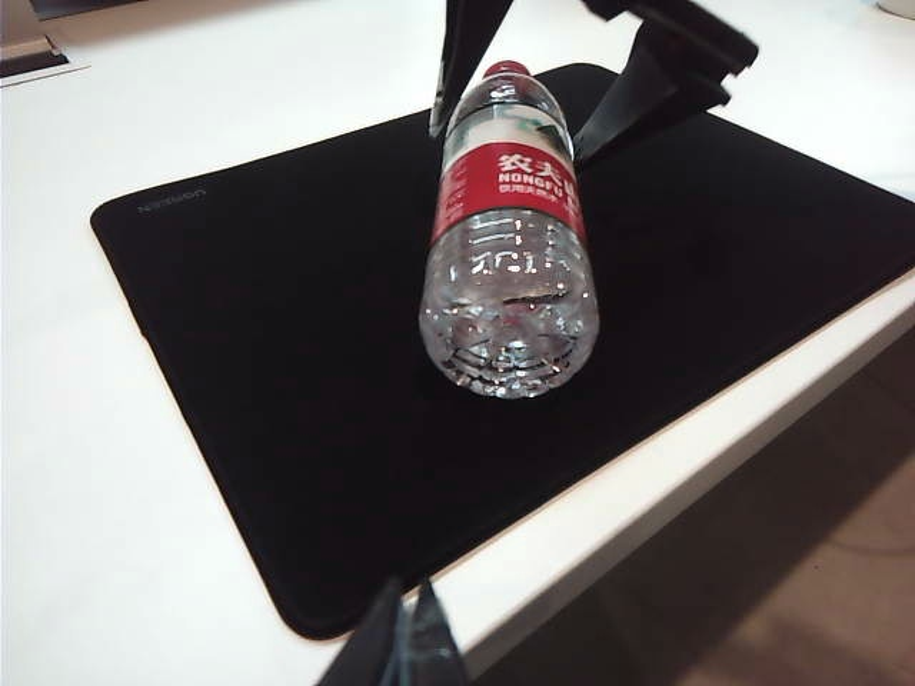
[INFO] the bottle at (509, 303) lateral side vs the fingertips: right
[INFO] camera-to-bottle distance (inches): 9
